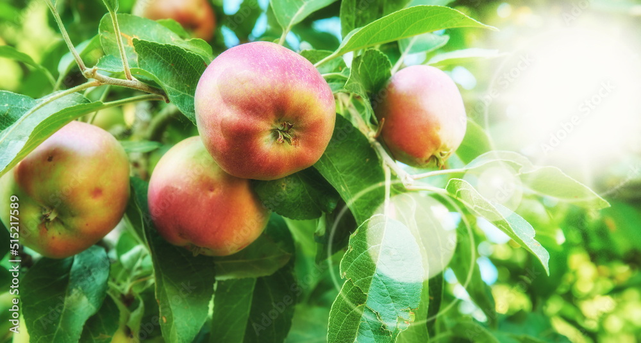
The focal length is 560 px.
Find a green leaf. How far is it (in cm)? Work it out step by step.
Location: (406, 26)
Edges: (338, 47), (493, 27)
Apparent span = √((493 - 338)² + (47 - 27)²) = 156 px
Actual span ≈ 8.4 cm
Distance from the camera = focal length × actual span / apparent span = 560 × 8.4 / 156 = 30.2 cm
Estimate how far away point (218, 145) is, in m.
0.28
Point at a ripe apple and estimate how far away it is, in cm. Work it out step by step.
Location: (263, 111)
Edges: (204, 72), (324, 150)
Apparent span = √((324 - 204)² + (150 - 72)²) = 143 px
Actual span ≈ 7.1 cm
Distance from the camera = focal length × actual span / apparent span = 560 × 7.1 / 143 = 27.8 cm
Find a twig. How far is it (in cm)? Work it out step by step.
Location: (120, 45)
Edges: (110, 8), (129, 79)
Apparent span = √((129 - 110)² + (79 - 8)²) = 73 px
Actual span ≈ 3.9 cm
Distance from the camera = focal length × actual span / apparent span = 560 × 3.9 / 73 = 29.9 cm
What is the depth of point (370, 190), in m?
0.33
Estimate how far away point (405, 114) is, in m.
0.33
